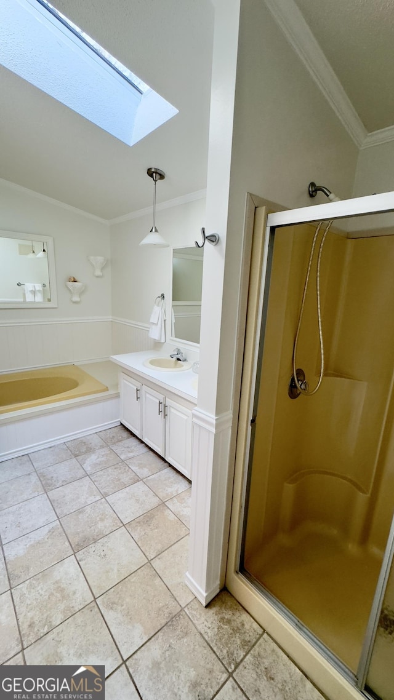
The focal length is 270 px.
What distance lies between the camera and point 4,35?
4.19ft

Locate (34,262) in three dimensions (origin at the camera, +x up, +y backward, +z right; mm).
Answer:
(972, -2945, -1805)

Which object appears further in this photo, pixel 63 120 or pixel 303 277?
pixel 63 120

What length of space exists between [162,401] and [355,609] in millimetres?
1561

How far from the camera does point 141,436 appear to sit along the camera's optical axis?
2.48 m

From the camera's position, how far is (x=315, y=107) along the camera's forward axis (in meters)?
1.25

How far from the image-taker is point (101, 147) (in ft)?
6.11

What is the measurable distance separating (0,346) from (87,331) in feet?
3.08

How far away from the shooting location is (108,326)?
366cm

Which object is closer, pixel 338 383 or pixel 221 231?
pixel 221 231

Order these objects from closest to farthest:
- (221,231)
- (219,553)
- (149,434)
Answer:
1. (221,231)
2. (219,553)
3. (149,434)

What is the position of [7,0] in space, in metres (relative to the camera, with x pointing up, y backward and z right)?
(1.54, -1.17, -0.84)

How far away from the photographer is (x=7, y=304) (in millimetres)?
2812

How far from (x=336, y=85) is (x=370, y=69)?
15cm

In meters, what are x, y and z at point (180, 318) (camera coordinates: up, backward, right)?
(0.30, -2.55, -0.16)

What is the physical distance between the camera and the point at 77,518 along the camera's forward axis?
1.73 meters

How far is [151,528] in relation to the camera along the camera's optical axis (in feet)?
5.50

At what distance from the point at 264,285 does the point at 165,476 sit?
175 cm

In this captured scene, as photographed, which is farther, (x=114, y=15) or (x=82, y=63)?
(x=82, y=63)

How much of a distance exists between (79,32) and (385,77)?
4.91 ft

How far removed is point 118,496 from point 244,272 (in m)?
1.78

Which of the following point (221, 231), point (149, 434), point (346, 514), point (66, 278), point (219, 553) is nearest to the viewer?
point (221, 231)

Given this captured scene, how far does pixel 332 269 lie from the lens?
1.58m
